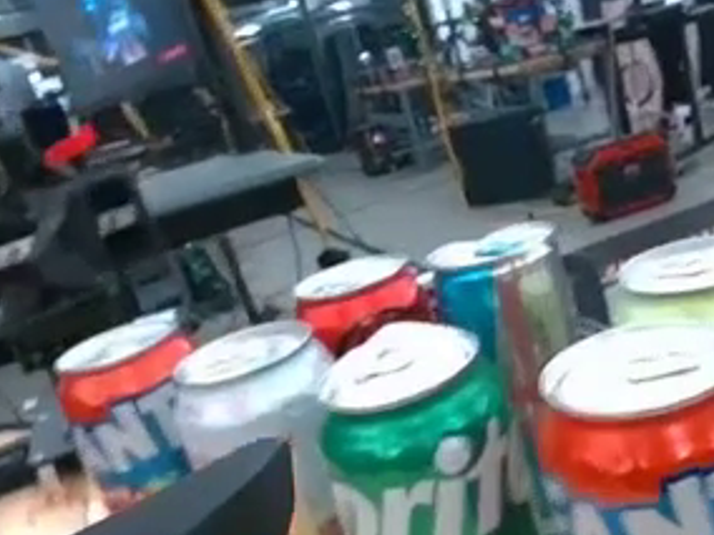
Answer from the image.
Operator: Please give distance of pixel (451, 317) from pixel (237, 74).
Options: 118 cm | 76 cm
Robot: 118 cm
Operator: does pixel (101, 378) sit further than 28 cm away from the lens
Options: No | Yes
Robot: Yes
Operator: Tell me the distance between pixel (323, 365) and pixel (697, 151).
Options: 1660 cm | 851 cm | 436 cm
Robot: 436 cm
